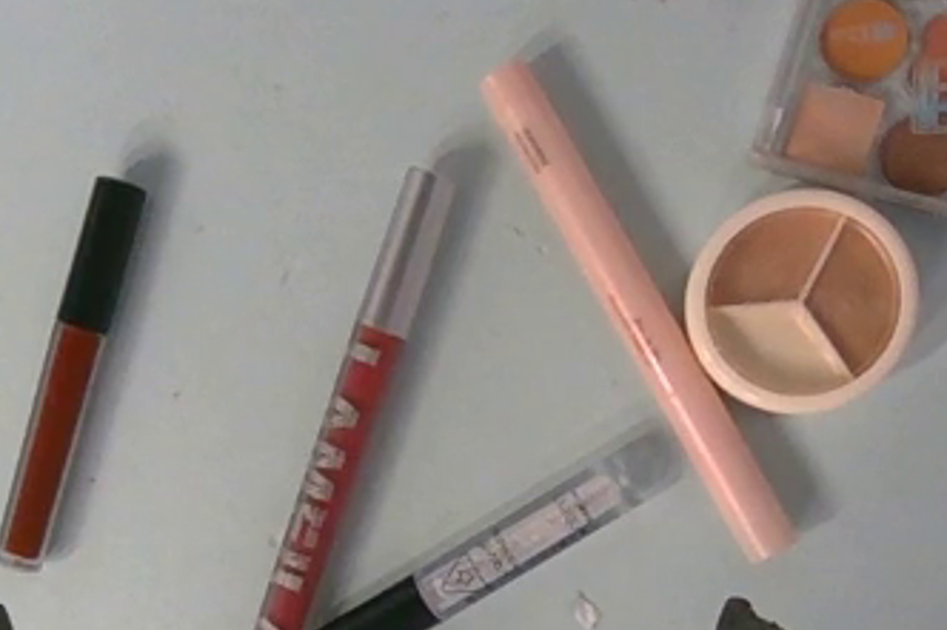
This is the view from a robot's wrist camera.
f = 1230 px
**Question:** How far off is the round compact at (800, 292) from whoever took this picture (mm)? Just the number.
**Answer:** 273

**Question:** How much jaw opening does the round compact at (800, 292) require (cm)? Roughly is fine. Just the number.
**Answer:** 5

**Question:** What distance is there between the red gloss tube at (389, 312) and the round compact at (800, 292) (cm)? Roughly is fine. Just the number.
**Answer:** 9

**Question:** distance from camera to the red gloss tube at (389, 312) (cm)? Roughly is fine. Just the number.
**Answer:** 30

